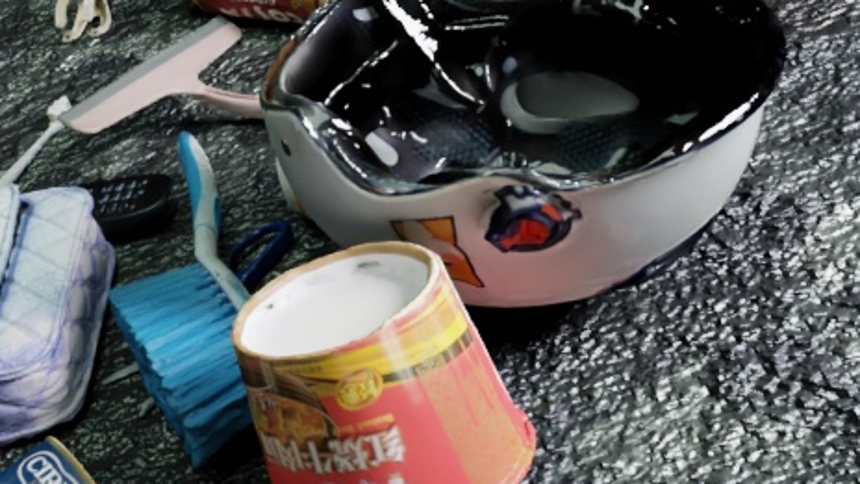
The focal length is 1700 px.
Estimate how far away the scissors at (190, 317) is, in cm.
103.3
